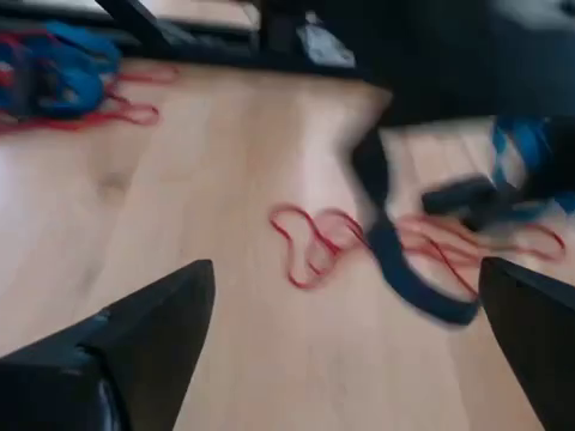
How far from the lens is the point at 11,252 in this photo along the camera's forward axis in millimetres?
270

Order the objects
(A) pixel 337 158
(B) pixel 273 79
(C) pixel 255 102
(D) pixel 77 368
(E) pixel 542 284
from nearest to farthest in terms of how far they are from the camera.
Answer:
(D) pixel 77 368, (E) pixel 542 284, (A) pixel 337 158, (C) pixel 255 102, (B) pixel 273 79

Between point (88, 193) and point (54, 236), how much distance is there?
0.044 metres

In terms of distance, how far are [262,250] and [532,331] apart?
0.219 meters

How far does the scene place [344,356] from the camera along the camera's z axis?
241 millimetres

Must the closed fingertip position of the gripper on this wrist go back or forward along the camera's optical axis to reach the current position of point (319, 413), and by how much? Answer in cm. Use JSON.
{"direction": "forward", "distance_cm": 10.9}

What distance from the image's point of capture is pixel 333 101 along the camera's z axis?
432 mm

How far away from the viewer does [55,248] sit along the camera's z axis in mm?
275

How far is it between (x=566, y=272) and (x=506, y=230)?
5.4cm

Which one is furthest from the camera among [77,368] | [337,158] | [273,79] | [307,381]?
[273,79]

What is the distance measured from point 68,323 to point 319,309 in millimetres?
155

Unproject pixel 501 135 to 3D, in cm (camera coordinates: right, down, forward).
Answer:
(23.4, -8.7, 41.2)

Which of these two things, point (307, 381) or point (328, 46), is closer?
point (307, 381)

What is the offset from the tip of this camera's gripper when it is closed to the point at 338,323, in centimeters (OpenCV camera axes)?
(1.8, 5.3, 14.7)

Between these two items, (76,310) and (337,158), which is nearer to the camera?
(76,310)

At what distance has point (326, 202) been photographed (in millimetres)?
326

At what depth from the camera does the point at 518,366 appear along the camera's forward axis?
0.286 feet

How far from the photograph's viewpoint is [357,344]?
24.7 cm

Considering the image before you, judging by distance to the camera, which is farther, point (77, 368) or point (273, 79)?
point (273, 79)

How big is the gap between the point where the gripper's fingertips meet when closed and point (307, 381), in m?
0.145

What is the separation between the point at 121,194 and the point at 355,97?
0.271 meters

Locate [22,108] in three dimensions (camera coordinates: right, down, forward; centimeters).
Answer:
(-22.8, -9.2, 34.1)

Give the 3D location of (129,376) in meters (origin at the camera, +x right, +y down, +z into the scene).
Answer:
(-0.027, 0.028, 0.068)

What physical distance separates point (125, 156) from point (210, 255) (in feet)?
0.431

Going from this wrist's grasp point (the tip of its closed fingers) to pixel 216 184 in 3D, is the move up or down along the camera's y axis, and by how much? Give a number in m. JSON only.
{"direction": "up", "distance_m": 0.044}

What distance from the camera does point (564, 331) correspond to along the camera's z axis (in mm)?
72

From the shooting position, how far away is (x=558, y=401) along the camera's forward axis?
7.5cm
